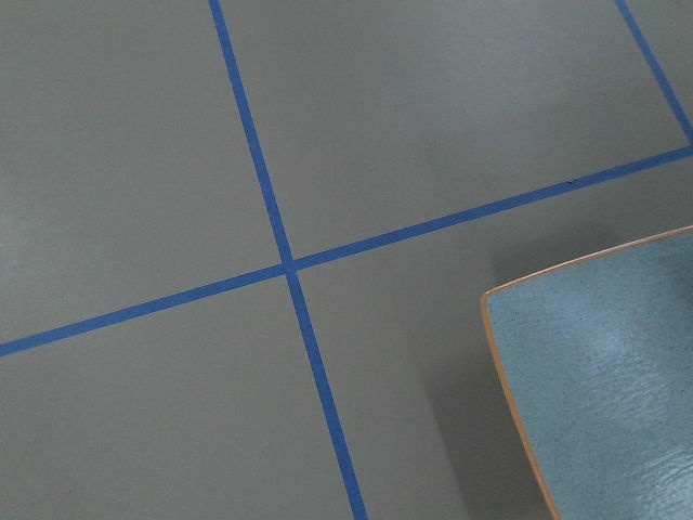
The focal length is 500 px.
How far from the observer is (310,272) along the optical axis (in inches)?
17.23

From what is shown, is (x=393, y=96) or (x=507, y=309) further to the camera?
(x=393, y=96)

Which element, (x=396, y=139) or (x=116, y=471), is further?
(x=396, y=139)

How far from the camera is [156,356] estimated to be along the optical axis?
16.33 inches

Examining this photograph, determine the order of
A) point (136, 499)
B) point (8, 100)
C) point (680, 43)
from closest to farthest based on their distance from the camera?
point (136, 499) → point (8, 100) → point (680, 43)

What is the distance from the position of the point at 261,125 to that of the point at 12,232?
23.9cm

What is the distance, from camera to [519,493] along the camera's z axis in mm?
396

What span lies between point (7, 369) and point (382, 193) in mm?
349

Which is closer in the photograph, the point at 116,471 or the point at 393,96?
the point at 116,471

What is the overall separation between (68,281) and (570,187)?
0.454m

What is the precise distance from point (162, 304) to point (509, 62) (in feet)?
1.317

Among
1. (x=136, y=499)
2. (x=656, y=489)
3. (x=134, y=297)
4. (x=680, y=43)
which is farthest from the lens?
(x=680, y=43)

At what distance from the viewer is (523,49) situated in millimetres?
503

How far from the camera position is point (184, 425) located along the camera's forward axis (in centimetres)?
40.2

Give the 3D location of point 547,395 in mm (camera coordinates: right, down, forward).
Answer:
(146, 98, 367)

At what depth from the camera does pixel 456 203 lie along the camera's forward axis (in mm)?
458

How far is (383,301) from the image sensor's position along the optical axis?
433 millimetres

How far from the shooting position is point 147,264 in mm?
435

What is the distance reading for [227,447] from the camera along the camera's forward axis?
39.8 centimetres

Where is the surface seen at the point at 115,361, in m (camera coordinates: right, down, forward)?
(-0.190, 0.082, 0.413)

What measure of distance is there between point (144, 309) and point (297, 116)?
223mm

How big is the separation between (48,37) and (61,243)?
0.711 ft

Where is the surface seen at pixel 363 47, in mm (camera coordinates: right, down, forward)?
(16, -213, 499)
